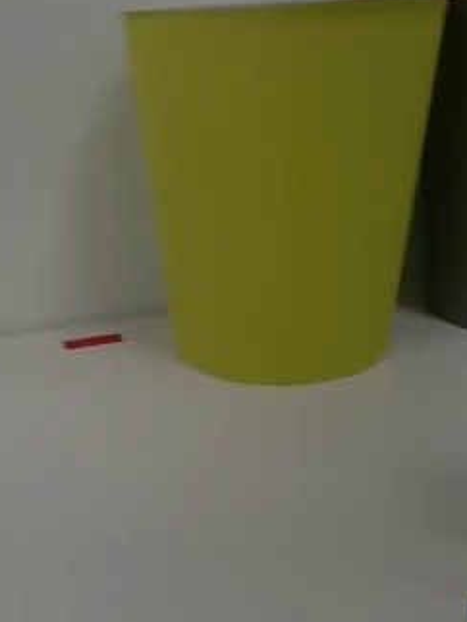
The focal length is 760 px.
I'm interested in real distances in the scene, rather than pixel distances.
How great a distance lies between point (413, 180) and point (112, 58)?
0.233 metres

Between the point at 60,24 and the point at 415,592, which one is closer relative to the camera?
the point at 415,592

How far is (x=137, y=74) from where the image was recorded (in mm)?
475

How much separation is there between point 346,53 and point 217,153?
87 millimetres

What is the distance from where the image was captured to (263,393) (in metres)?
0.497

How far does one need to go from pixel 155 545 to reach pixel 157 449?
0.302 feet

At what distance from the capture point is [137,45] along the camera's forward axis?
0.460m

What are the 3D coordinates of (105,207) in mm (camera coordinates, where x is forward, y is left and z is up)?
(599, 100, 79)

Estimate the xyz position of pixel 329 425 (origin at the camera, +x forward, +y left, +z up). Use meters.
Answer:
(0.452, -0.057, -0.069)

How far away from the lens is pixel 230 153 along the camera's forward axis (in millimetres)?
447

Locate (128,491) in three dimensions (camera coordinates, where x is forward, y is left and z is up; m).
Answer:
(0.390, 0.055, -0.095)

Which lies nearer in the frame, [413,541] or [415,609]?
[415,609]

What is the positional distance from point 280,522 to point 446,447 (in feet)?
0.393

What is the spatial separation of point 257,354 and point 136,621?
0.233m

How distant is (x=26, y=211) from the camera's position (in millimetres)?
582

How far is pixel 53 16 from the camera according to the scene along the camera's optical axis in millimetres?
547

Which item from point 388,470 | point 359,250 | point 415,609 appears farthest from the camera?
point 359,250

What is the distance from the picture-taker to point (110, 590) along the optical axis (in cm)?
31.5

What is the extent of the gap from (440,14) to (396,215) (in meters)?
0.114

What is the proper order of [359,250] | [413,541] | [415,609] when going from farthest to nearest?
[359,250], [413,541], [415,609]

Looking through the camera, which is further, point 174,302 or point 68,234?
point 68,234

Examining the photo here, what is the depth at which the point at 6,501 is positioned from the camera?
385mm

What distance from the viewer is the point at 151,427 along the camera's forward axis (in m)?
0.455
